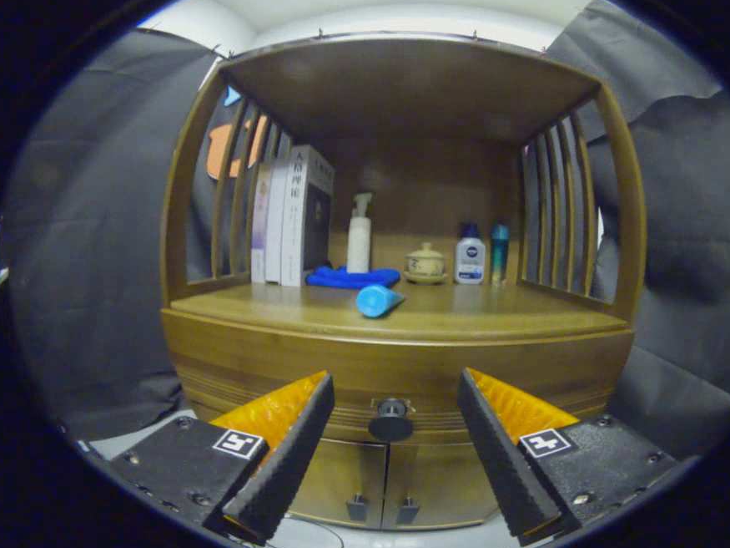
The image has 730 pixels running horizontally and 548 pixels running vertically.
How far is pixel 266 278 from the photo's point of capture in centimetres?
43.8

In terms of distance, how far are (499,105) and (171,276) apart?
556 mm

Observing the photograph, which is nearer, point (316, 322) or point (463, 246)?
point (316, 322)

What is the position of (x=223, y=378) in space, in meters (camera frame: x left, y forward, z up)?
(0.158, 0.241, -0.129)

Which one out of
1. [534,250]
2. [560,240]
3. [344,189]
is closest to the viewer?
[560,240]

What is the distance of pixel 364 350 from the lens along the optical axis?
0.709ft

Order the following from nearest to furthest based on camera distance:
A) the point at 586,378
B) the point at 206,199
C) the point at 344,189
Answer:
the point at 586,378, the point at 344,189, the point at 206,199

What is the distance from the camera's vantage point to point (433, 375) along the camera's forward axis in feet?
0.69

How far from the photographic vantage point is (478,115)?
371 millimetres

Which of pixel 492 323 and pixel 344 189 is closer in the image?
pixel 492 323

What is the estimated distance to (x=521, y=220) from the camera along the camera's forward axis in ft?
1.62

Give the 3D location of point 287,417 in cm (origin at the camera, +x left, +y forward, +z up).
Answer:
(3.6, 9.9, -7.2)

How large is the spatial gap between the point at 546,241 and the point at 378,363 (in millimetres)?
395

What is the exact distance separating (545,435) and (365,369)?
0.562 feet

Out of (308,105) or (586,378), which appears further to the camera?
(308,105)

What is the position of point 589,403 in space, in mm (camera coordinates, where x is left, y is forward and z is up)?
(-245, 184, -173)

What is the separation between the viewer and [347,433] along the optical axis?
0.21 metres

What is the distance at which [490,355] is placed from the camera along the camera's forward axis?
0.20 meters

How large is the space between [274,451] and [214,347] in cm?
20.8

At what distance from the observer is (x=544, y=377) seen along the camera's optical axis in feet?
0.64

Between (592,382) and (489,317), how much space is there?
0.515 ft

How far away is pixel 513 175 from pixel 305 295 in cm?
51.0

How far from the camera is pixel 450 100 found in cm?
33.8
